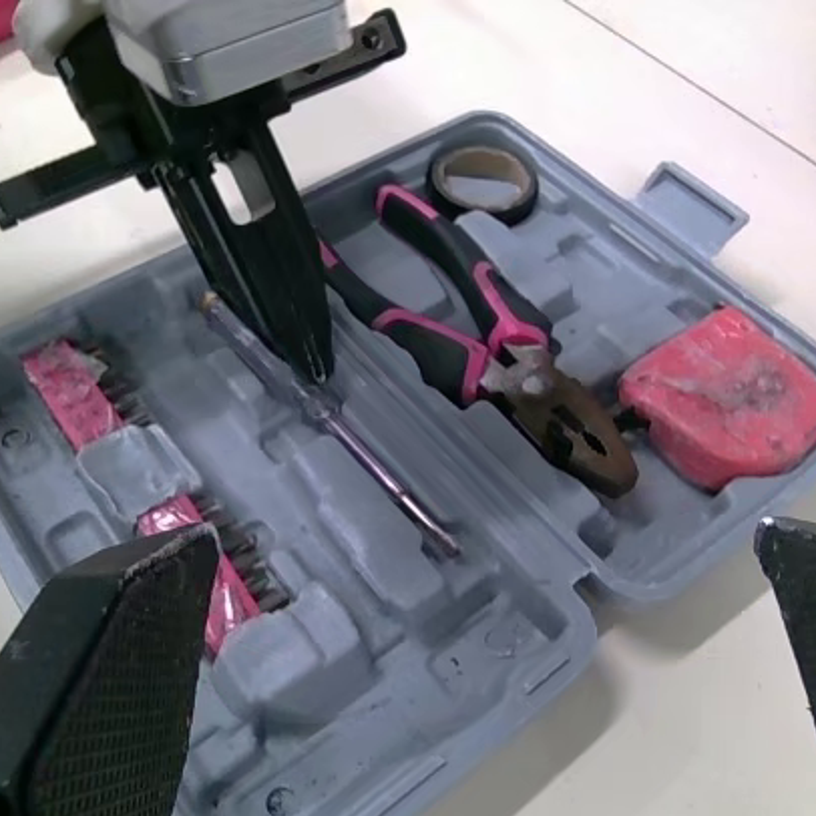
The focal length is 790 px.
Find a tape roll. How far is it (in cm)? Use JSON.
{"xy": [487, 185], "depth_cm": 31.6}
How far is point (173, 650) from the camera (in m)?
0.087
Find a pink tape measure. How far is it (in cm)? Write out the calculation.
Pixel: (724, 392)
Edges: (665, 342), (790, 467)
Apparent size = √((790 − 665)² + (467 − 342)²) = 177 px
True size ≈ 5.7 cm
Depth = focal length × true size / apparent size = 790 × 5.7 / 177 = 25.4 cm
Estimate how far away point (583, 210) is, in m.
0.305
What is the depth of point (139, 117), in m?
0.209
